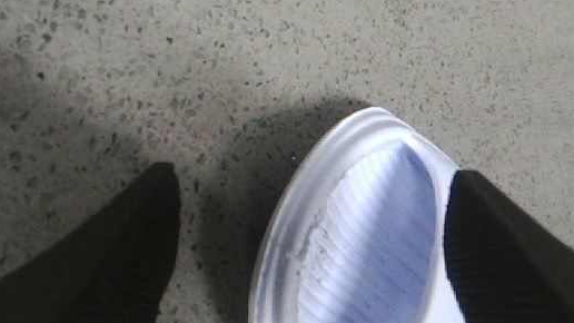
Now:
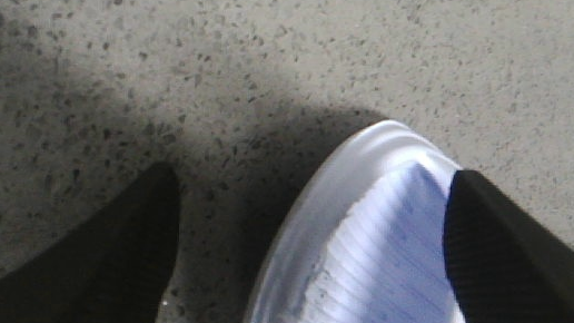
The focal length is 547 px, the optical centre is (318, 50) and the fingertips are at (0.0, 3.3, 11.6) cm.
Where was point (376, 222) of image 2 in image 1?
[367, 195]
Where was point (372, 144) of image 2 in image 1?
[361, 124]
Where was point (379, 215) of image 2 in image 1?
[370, 189]
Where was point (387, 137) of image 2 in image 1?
[375, 119]
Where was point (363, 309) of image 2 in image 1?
[357, 274]
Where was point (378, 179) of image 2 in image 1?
[369, 156]
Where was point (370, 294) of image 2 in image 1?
[363, 262]
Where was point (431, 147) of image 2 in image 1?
[415, 130]
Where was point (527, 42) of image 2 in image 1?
[504, 49]
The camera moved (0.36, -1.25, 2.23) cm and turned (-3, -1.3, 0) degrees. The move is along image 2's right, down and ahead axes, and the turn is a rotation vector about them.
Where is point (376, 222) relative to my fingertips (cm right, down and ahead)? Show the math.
Same point in image 1: (367, 195)
Lens distortion: small
Without the rotation = (367, 195) rotated by (3, 1.3, 0) degrees = (379, 165)
Disparity in y = 165 - 222 = -57 px
Pixels from centre = 165 - 50 = 115 px
Depth = (focal length * move down - pixels from centre * move ahead) / disparity = (547 * (-1.25) - 115 * 2.23) / (-57) = (-683.75 - 256.45) / (-57) = -940.2 / (-57) = 16.5 cm
Right of the camera = (x - centre x) * depth / focal length = (376 - 318) * 16.5 / 547 = 1.7 cm
Down from the camera = (y - centre y) * depth / focal length = (222 - 50) * 16.5 / 547 = 5.2 cm
Offset = (right, down, depth) - fingertips = (1.7, 5.2, 16.5) - (0.0, 3.3, 11.6) = (1.7, 1.9, 4.9) cm
Is that point where the fingertips would close? no
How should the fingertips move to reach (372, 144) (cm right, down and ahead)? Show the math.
Same point in image 1: (361, 124)
Lens distortion: small
Without the rotation = (361, 124) rotated by (3, 1.3, 0) degrees = (373, 95)
Disparity in y = 95 - 144 = -49 px
Pixels from centre = 95 - 50 = 45 px
Depth = (focal length * move down - pixels from centre * move ahead) / disparity = (547 * (-1.25) - 45 * 2.23) / (-49) = (-683.75 - 100.35) / (-49) = -784.1 / (-49) = 16.0 cm
Right of the camera = (x - centre x) * depth / focal length = (372 - 318) * 16.0 / 547 = 1.6 cm
Down from the camera = (y - centre y) * depth / focal length = (144 - 50) * 16.0 / 547 = 2.7 cm
Offset = (right, down, depth) - fingertips = (1.6, 2.7, 16.0) - (0.0, 3.3, 11.6) = (1.6, -0.6, 4.4) cm
Is that point where the fingertips would close? no
